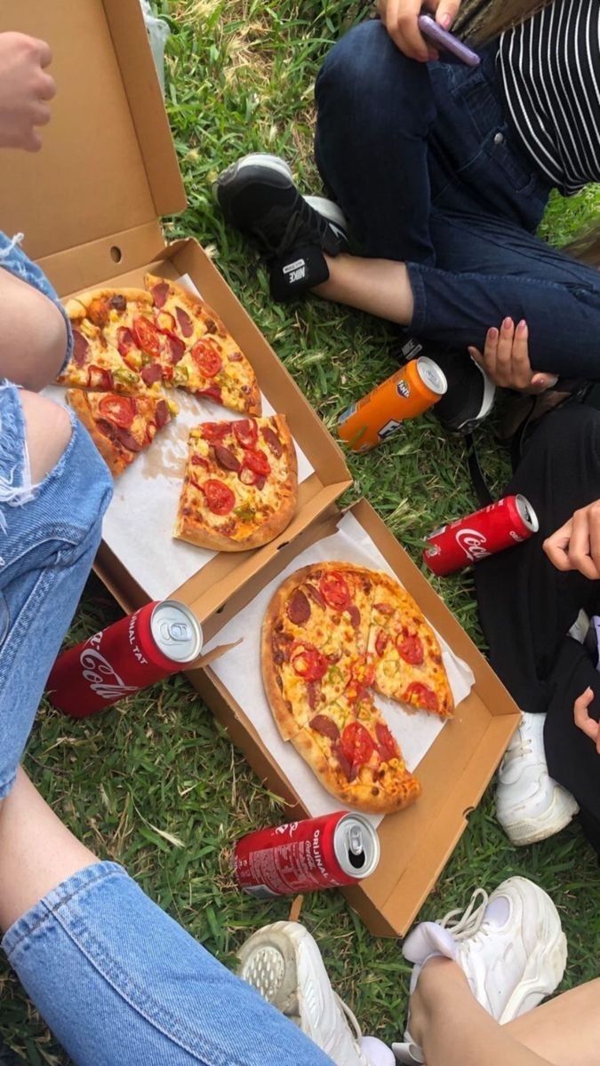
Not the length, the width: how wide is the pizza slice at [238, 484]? That'd be about 0.4 ft.
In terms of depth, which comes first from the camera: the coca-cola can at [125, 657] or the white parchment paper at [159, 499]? The coca-cola can is nearer the lens.
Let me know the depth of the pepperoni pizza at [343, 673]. Maybe 4.3 ft.
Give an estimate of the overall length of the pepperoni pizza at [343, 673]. Around 0.9 ft, longest side.
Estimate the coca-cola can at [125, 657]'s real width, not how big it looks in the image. Somewhere near 0.2 ft.
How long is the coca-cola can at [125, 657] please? 0.5 ft.
